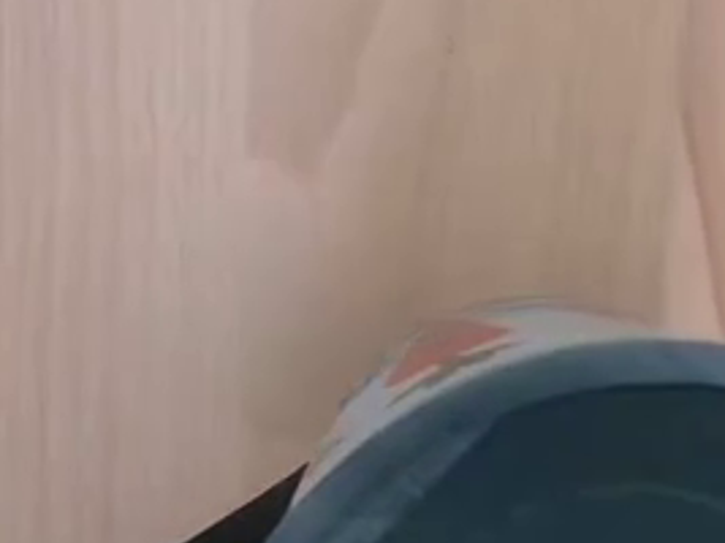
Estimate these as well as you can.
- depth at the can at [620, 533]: 7.2 cm
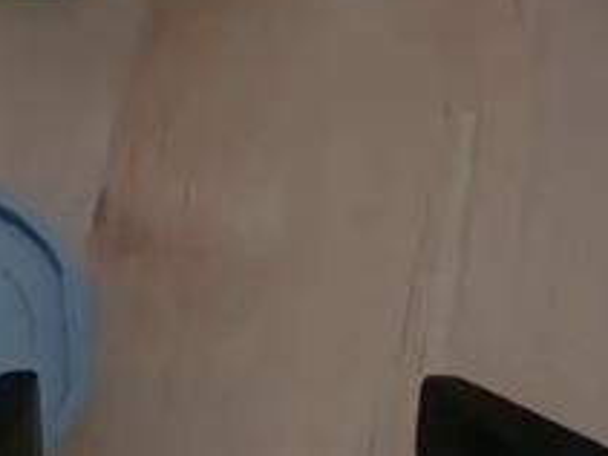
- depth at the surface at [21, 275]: 18.6 cm
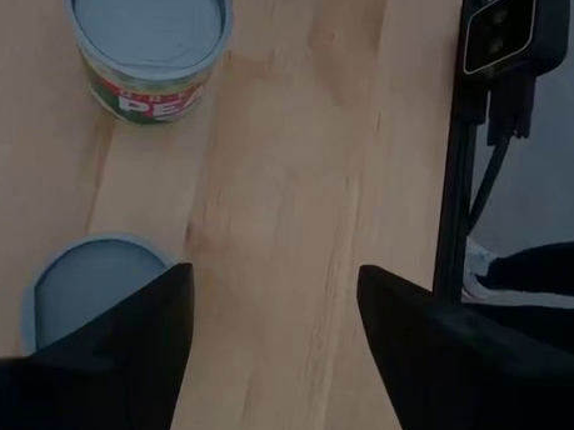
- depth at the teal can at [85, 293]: 15.8 cm
